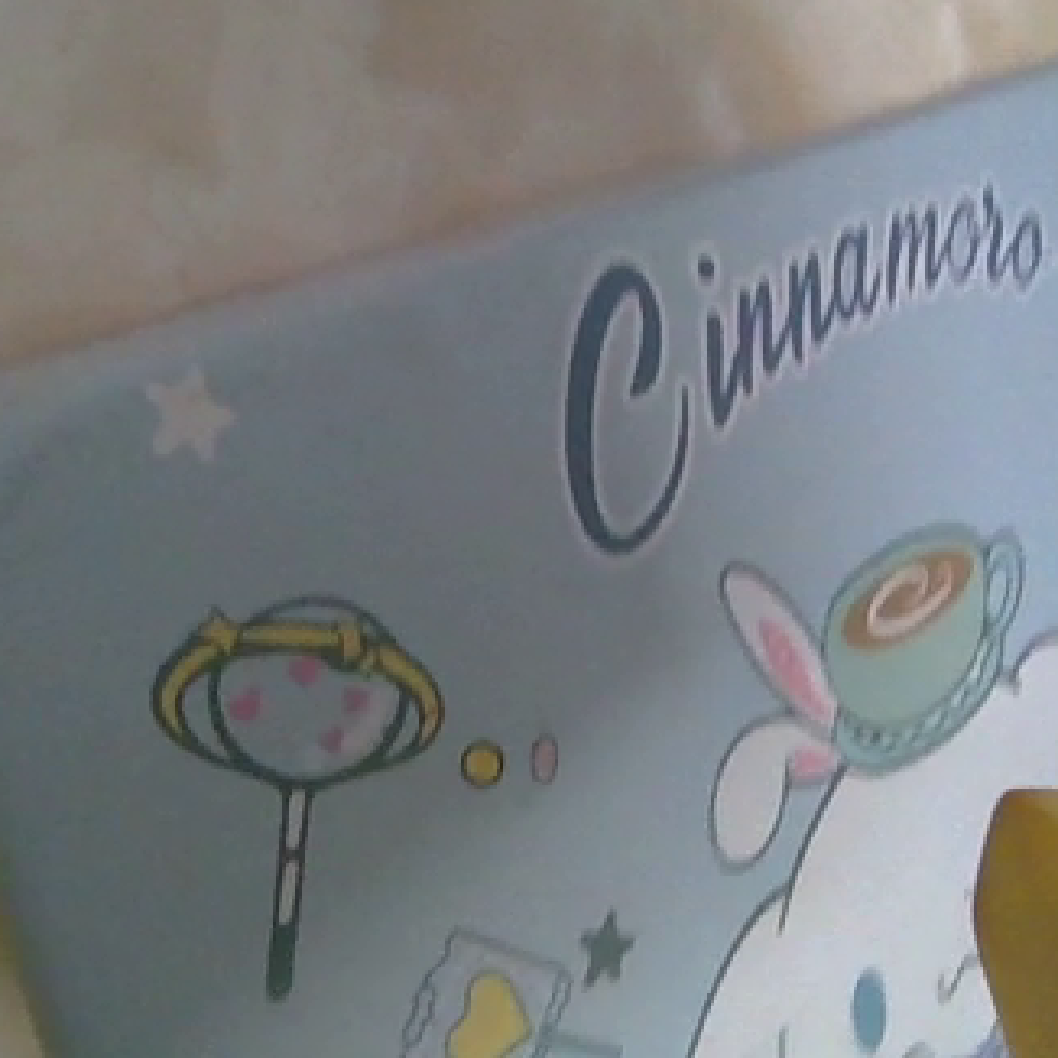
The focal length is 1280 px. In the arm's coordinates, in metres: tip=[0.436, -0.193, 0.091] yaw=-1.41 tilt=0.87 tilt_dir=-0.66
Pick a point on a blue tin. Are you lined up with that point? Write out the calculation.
Blue tin: pixel (491, 533)
Going straight down, the gripper lands at: (447, 846)
Offset right in the picture ≈ 0.001 m
Offset up in the picture ≈ 0.023 m
Picture right, in the arm's axes = (cos(yaw), sin(yaw)) = (cos(-1.41), sin(-1.41)) = (0.160, -0.987)
Picture up, in the arm's axes = (-sin(yaw), cos(yaw)) = (0.987, 0.160)
Move = offset right × picture right + offset up × picture up = 0.001 × (0.160, -0.987) + 0.023 × (0.987, 0.160) = (0.023, 0.003) m
Target = tip + move = (0.436, -0.193) + (0.023, 0.003) = (0.459, -0.190) m
Distance to move = √(0.023² + 0.003²) = 0.023 m
Lined up (within 0.02 m)? 0.023 ≥ 0.02, so no
